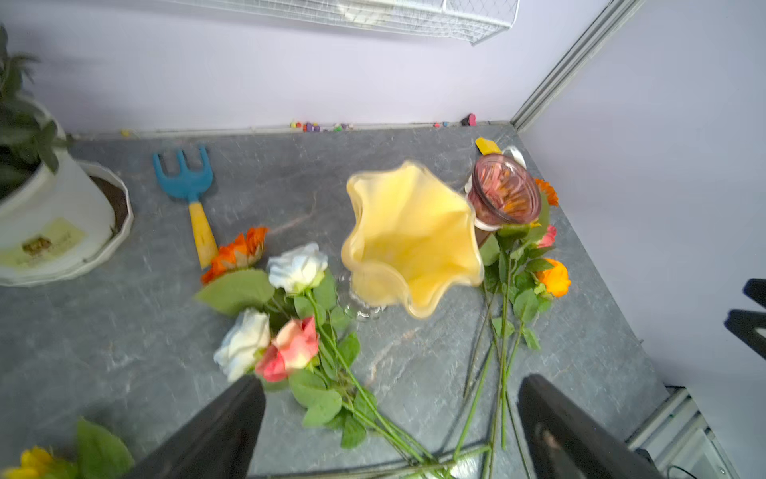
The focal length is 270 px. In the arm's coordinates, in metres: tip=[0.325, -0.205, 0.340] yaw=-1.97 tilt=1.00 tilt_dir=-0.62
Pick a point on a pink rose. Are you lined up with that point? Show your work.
Pink rose: pixel (293, 348)
Going straight down, the gripper lands at: (311, 389)
Error right in the picture ≈ -0.029 m
Error up in the picture ≈ 0.042 m
Picture right, in the arm's axes = (cos(yaw), sin(yaw)) = (cos(-1.97), sin(-1.97)) = (-0.389, -0.921)
Picture up, in the arm's axes = (-sin(yaw), cos(yaw)) = (0.921, -0.389)
Move = error right * picture right + error up * picture up = -0.029 * (-0.389, -0.921) + 0.042 * (0.921, -0.389) = (0.050, 0.010) m
Target = tip + move = (0.325, -0.205) + (0.050, 0.010) = (0.375, -0.195) m
Length of the move = sqrt(0.050^2 + 0.010^2) = 0.051 m
Lined up (within 0.02 m)? 0.051 >= 0.02, so no
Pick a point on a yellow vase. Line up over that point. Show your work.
Yellow vase: pixel (411, 250)
Going straight down, the gripper lands at: (311, 389)
Error right in the picture ≈ 0.094 m
Error up in the picture ≈ 0.144 m
Picture right, in the arm's axes = (cos(yaw), sin(yaw)) = (cos(-1.97), sin(-1.97)) = (-0.389, -0.921)
Picture up, in the arm's axes = (-sin(yaw), cos(yaw)) = (0.921, -0.389)
Move = error right * picture right + error up * picture up = 0.094 * (-0.389, -0.921) + 0.144 * (0.921, -0.389) = (0.096, -0.143) m
Target = tip + move = (0.325, -0.205) + (0.096, -0.143) = (0.421, -0.348) m
Length of the move = sqrt(0.096^2 + (-0.143)^2) = 0.172 m
Already lined up (within 0.02 m)? 0.172 >= 0.02, so no
